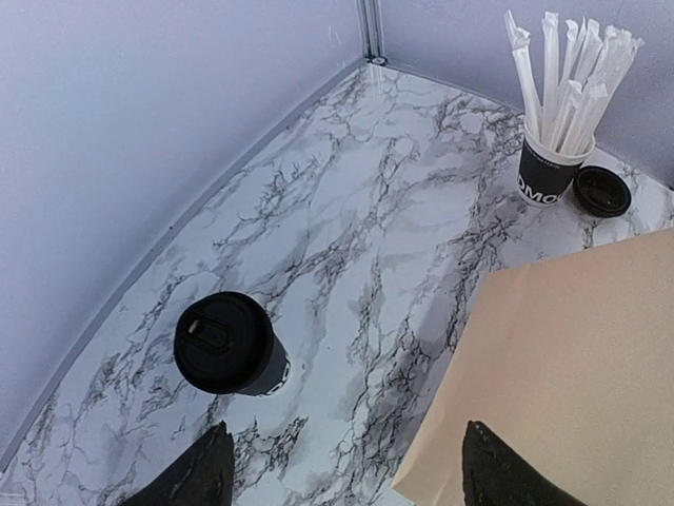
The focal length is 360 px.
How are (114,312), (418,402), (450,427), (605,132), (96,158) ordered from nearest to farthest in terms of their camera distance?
(450,427), (418,402), (96,158), (114,312), (605,132)

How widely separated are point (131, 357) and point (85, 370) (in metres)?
0.093

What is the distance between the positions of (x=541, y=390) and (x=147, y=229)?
52.5 centimetres

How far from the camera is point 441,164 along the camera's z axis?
475 millimetres

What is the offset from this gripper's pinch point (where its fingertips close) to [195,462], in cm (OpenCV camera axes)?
(-3.6, -0.5, -2.3)

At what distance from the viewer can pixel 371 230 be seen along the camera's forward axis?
43.9 centimetres

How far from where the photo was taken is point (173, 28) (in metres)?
0.355

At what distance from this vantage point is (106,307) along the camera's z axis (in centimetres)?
44.8

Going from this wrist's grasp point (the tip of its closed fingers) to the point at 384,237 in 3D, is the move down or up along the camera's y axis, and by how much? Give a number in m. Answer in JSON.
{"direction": "up", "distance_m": 0.081}

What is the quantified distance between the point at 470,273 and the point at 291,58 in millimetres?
453

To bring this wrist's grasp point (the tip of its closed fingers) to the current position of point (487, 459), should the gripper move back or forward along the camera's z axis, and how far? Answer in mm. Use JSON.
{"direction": "back", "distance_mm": 19}

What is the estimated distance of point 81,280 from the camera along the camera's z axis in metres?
0.416

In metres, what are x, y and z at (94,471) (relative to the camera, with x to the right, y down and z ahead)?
(-0.326, 0.276, 0.329)

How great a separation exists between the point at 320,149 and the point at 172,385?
392 mm

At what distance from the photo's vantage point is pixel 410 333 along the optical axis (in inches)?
14.50

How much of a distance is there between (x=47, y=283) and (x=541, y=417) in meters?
0.558

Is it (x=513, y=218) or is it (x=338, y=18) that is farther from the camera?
(x=338, y=18)

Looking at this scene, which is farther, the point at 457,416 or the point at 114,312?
the point at 114,312

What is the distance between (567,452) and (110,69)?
0.544 m

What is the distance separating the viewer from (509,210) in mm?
422

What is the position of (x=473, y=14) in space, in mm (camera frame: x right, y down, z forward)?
(226, -427, 489)

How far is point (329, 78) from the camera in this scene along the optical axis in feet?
2.053

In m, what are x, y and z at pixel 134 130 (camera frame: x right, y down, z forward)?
(-0.274, -0.170, 0.389)

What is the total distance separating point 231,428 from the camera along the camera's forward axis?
0.344 metres

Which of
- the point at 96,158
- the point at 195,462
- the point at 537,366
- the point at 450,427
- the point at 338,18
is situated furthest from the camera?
the point at 338,18

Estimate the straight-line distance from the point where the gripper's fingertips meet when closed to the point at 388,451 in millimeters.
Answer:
260

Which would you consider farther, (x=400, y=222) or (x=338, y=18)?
(x=338, y=18)
